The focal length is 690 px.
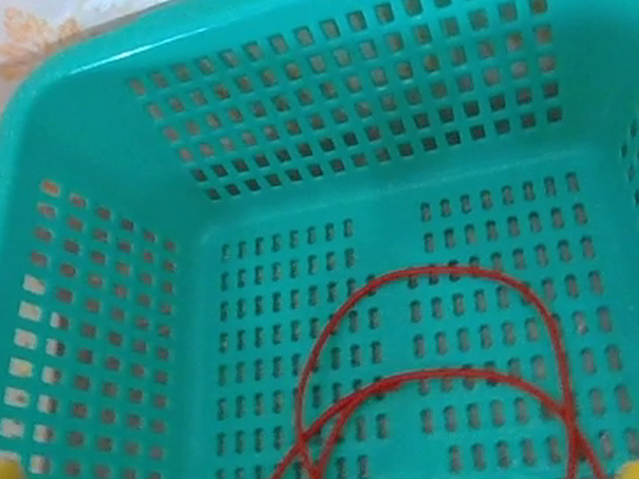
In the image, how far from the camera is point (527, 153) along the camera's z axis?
11.60 inches

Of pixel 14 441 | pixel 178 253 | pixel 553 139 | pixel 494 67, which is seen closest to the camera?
pixel 14 441

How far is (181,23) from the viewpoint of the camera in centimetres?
26.0

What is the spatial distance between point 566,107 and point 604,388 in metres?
0.112

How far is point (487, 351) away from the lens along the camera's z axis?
0.269 metres

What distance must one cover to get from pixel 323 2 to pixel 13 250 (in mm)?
145

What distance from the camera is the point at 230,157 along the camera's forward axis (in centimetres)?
31.2

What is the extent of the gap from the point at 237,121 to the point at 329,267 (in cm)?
7.6

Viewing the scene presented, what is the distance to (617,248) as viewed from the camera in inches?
10.51

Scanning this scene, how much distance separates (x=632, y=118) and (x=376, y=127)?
0.331ft

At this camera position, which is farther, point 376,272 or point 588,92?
point 376,272

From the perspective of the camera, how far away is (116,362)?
28.0 centimetres

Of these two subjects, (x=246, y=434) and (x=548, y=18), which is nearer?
(x=548, y=18)

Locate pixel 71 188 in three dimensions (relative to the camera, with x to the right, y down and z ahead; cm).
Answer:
(-10.1, -2.1, 28.0)

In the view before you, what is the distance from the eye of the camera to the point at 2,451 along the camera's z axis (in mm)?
228

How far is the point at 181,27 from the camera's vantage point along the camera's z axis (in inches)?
10.22

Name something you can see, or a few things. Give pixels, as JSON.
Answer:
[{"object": "red cable", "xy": [464, 271]}]

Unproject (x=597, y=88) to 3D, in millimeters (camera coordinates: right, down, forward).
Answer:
(107, -58, 262)
